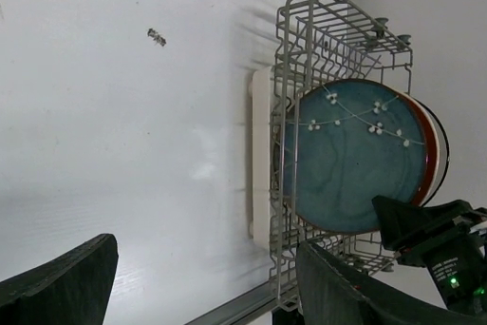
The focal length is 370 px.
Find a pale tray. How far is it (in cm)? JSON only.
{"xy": [258, 152], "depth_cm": 58.0}
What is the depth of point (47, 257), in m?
0.38
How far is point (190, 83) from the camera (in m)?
0.50
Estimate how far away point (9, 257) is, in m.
0.35
